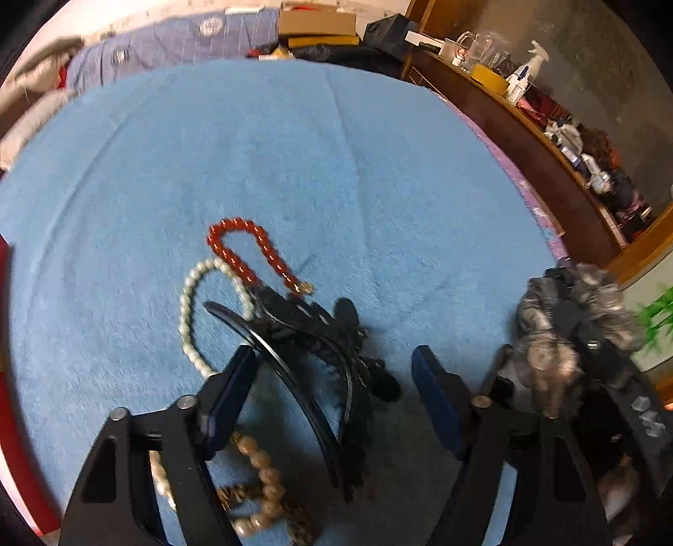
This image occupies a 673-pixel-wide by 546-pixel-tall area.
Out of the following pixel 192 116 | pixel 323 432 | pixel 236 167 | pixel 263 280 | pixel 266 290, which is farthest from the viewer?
pixel 192 116

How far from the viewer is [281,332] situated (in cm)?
11.2

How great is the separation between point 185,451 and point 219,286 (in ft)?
0.329

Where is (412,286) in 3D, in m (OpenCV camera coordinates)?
(0.052, 0.003, 0.167)

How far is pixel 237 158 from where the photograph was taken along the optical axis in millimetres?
190

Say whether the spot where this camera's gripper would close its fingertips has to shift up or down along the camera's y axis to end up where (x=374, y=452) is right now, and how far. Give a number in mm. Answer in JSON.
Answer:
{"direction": "down", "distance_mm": 54}

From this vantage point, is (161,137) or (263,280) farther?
(161,137)

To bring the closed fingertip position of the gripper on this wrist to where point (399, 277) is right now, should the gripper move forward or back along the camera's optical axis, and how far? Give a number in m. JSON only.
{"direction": "forward", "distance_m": 0.037}

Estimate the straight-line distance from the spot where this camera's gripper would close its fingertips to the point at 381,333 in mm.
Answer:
32

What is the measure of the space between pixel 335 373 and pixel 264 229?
99 mm

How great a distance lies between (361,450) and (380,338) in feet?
0.212

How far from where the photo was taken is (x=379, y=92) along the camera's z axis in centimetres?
34.6

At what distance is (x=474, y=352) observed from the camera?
0.503 ft

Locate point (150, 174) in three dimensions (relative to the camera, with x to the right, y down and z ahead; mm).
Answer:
(-154, -90, 163)

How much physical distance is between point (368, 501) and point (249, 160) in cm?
25.1

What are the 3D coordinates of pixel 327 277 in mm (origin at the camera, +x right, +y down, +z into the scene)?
(-4, -2, 155)

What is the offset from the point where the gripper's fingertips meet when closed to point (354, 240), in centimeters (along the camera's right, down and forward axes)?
(1.4, -6.3, 4.3)

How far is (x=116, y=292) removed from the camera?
116mm

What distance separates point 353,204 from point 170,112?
0.839ft

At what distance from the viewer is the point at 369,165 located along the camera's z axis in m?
0.221

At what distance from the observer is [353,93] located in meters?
0.315

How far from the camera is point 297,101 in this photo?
0.264m

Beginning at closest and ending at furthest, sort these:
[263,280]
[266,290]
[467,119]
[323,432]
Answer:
[323,432] < [266,290] < [263,280] < [467,119]

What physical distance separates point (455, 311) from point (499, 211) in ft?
0.556

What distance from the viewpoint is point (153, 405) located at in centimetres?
9.6

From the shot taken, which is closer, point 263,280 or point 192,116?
point 263,280

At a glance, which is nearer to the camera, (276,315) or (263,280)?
(276,315)
